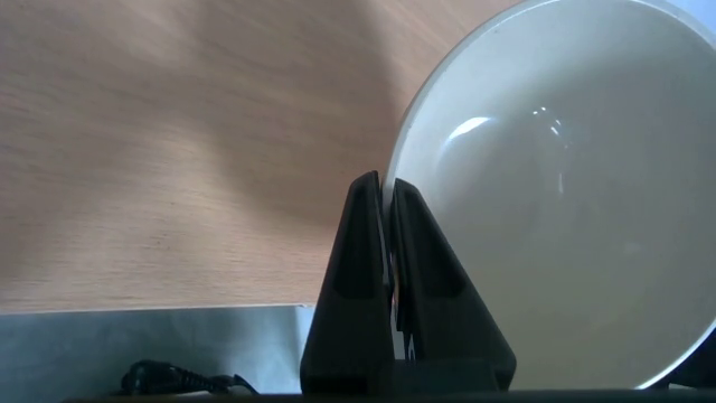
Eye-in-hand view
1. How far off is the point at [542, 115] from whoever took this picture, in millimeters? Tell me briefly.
The camera is separated from the point at [542, 115] by 178mm.
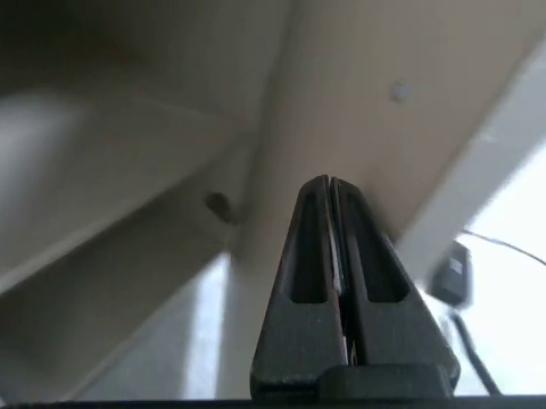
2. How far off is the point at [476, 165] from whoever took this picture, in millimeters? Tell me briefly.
The camera is separated from the point at [476, 165] by 93mm.
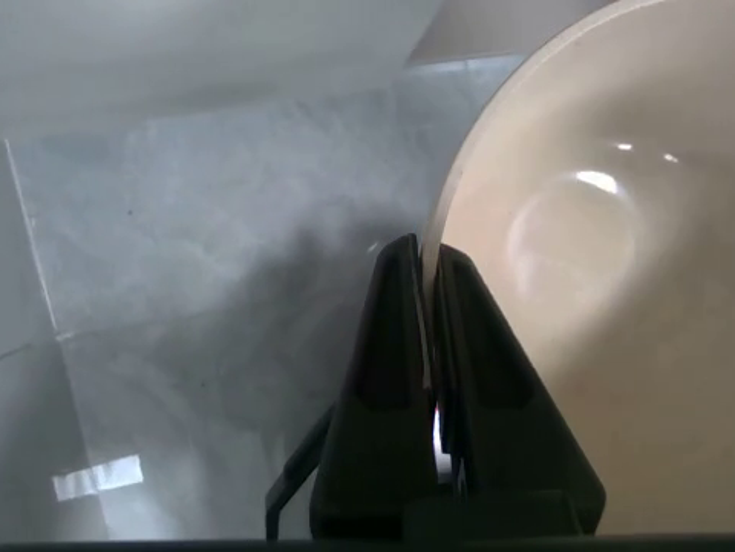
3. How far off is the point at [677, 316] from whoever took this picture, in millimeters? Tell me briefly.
The camera is separated from the point at [677, 316] by 169mm.
